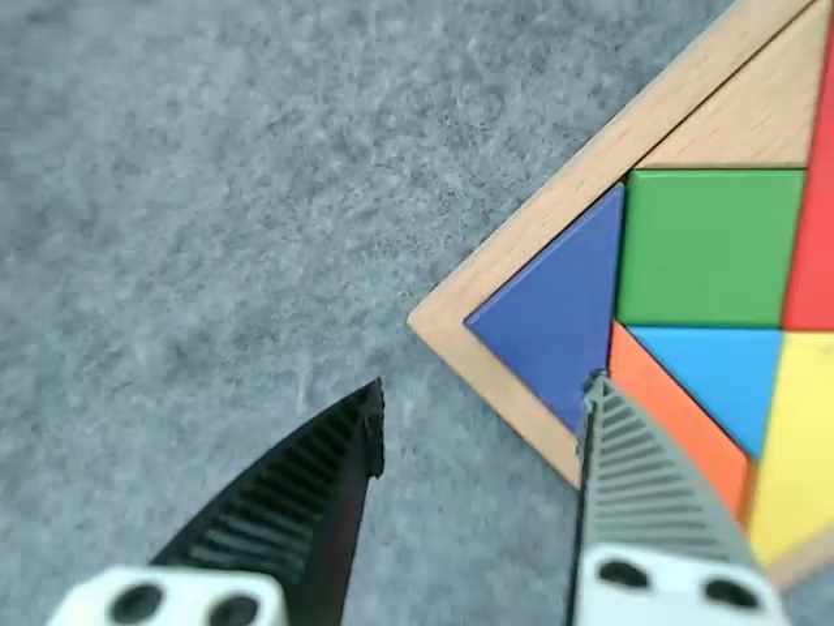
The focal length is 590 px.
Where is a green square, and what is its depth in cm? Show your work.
Position in the image: (710, 249)
Endpoints: (624, 244), (792, 249)
Size in pixels = sqrt((792 - 624)**2 + (249 - 244)**2) = 168 px
Actual size ~ 3.5 cm
Depth = focal length * actual size / size in pixels = 590 * 3.5 / 168 = 12.3 cm
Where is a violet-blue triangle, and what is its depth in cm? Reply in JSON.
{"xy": [560, 314], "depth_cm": 13.9}
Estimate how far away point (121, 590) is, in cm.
7.2
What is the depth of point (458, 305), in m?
0.14
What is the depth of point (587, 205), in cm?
13.2
